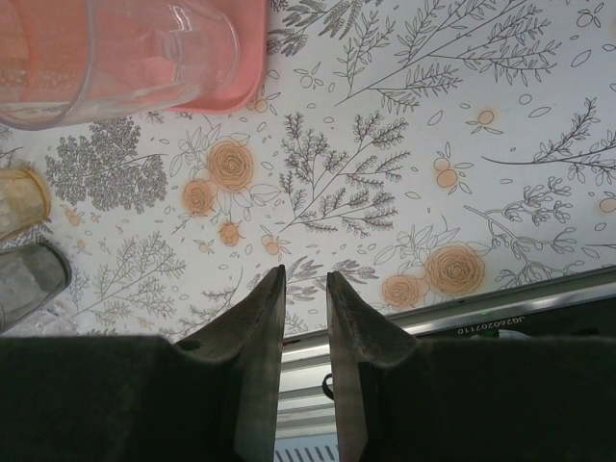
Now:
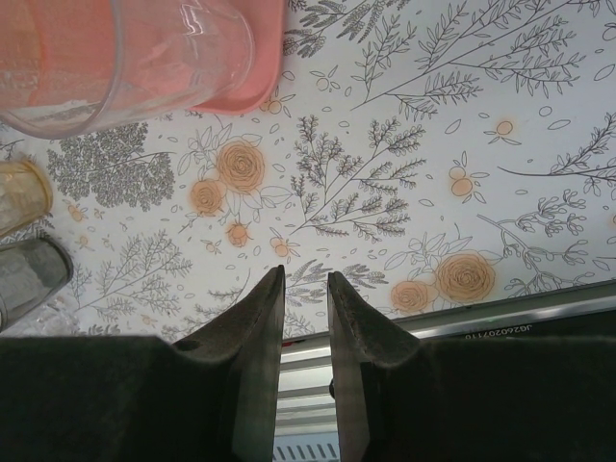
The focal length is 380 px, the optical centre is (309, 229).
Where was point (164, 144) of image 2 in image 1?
[156, 147]
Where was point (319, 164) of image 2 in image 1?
[306, 160]
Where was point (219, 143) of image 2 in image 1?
[209, 144]
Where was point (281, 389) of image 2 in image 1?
[281, 389]
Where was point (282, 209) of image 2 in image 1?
[272, 206]
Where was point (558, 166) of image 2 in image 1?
[541, 153]
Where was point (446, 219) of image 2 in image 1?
[433, 212]
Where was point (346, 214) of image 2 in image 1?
[335, 209]
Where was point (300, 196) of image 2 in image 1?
[289, 193]
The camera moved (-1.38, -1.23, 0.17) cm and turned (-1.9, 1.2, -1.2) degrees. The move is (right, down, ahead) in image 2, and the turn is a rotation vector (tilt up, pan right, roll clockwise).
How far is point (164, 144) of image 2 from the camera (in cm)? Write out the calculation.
In image 1: (156, 147)
Lens distortion: small
Corrected for the turn = (156, 147) rotated by (1.9, -1.2, 1.2) degrees = (147, 130)
Shift in x = 147 - 164 = -17 px
Pixels from centre = 147 - 309 = -162 px
Depth = (focal length · move right - pixels from centre · move ahead) / shift = (380 · (-1.38) - (-162) · 0.17) / (-17) = (-524.4 - (-27.54)) / (-17) = -496.86 / (-17) = 29.2 cm
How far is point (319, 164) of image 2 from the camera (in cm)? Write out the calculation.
In image 1: (306, 160)
Lens distortion: small
Corrected for the turn = (306, 160) rotated by (1.9, -1.2, 1.2) degrees = (300, 147)
Shift in x = 300 - 319 = -19 px
Pixels from centre = 300 - 309 = -9 px
Depth = (focal length · move right - pixels from centre · move ahead) / shift = (380 · (-1.38) - (-9) · 0.17) / (-19) = (-524.4 - (-1.53)) / (-19) = -522.87 / (-19) = 27.5 cm
